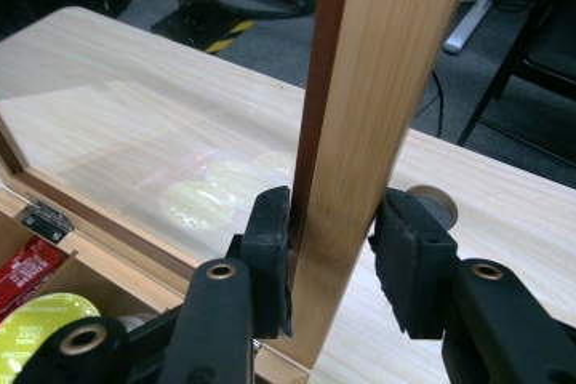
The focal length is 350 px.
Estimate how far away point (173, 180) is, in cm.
32.1
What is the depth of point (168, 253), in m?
0.19
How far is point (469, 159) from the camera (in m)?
0.34
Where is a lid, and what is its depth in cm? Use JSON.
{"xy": [132, 132], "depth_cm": 35.4}
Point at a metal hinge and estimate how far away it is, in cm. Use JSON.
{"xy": [47, 221], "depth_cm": 21.4}
